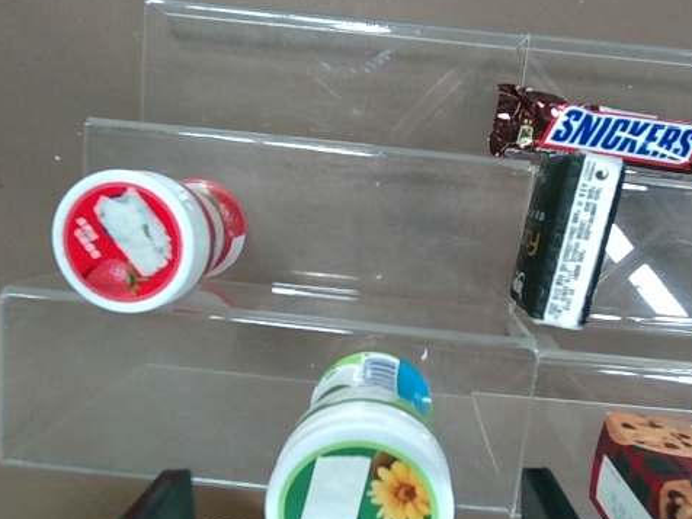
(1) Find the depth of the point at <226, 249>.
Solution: 27 centimetres
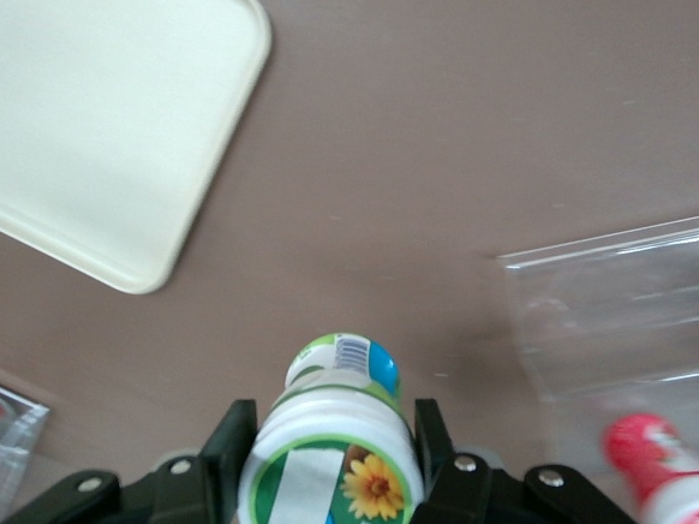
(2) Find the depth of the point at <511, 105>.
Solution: 36 centimetres
